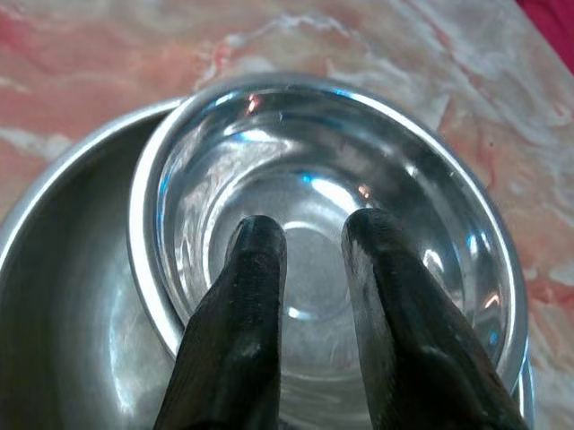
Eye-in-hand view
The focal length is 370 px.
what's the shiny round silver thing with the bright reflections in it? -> a metal bowl
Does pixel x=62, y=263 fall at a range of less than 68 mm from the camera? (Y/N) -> N
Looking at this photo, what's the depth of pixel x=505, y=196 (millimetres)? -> 248
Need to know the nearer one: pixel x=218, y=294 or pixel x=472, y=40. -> pixel x=218, y=294
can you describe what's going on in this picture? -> a black two-fingered gripper is reaching over some shiny metal bowls, with a smaller one overlapping a bigger one. they're on a marbled pink and white surface. there's a bit of something bright pinkish red in the top right corner.
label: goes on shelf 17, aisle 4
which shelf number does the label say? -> shelf 17
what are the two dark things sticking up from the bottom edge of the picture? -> the gripper's fingers
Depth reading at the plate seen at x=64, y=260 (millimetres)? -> 122
